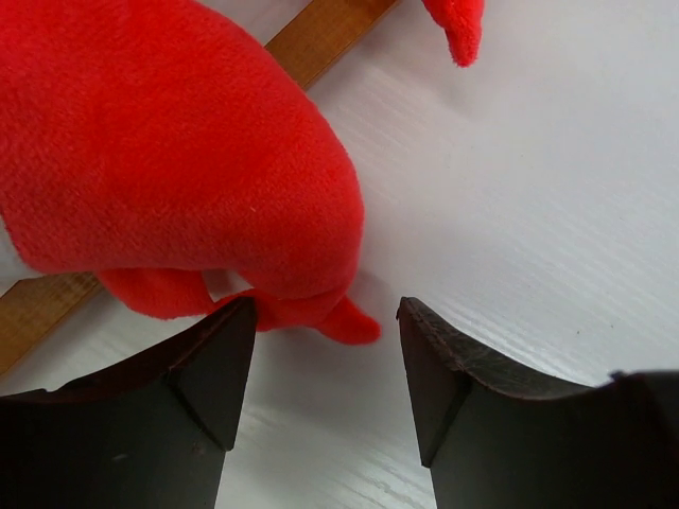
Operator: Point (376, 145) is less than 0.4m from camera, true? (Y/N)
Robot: Y
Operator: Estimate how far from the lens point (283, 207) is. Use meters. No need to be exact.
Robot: approx. 0.10m
